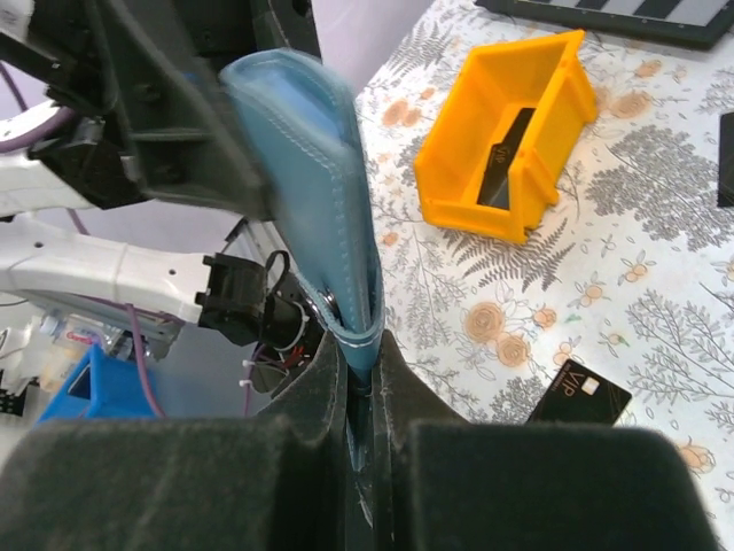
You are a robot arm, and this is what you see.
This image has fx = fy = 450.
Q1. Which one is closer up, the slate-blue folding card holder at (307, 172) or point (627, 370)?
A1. the slate-blue folding card holder at (307, 172)

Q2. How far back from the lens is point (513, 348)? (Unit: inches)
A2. ~15.4 inches

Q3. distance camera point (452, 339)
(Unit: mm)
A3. ~435 millimetres

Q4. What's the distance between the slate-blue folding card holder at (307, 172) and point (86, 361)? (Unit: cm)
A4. ~81.8 centimetres

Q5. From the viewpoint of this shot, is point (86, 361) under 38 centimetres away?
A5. nope

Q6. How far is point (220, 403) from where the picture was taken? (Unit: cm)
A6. ~64.5 centimetres

